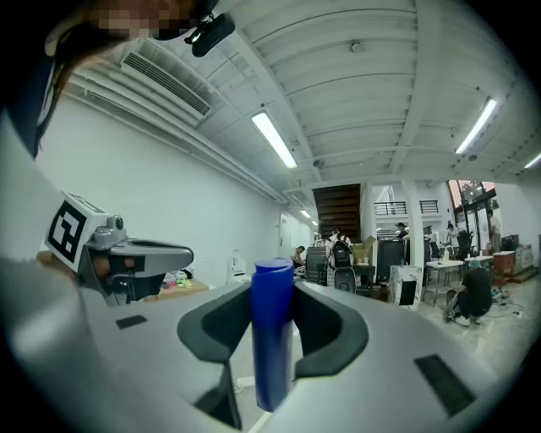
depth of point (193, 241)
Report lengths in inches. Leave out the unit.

84.4

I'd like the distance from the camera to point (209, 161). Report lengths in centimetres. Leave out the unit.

232.4

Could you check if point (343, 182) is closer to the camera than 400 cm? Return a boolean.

True

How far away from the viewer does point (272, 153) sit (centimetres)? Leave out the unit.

246.4

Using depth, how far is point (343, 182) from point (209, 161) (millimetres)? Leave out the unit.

3099

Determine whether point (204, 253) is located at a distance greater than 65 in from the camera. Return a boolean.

True

